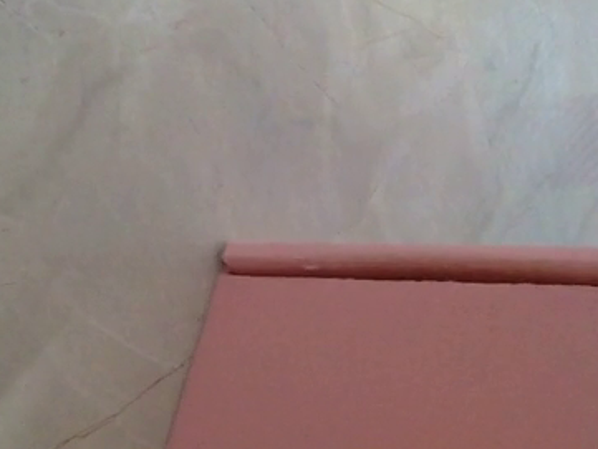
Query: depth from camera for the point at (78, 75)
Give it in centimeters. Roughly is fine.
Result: 12 centimeters.
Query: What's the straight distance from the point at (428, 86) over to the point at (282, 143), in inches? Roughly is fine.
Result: 4 inches.
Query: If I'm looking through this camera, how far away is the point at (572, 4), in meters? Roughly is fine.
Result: 0.41 meters.
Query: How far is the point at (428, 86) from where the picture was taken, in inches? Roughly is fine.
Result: 10 inches.
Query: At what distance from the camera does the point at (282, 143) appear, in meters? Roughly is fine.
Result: 0.17 meters.
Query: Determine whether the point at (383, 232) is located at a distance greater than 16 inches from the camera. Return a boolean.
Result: False
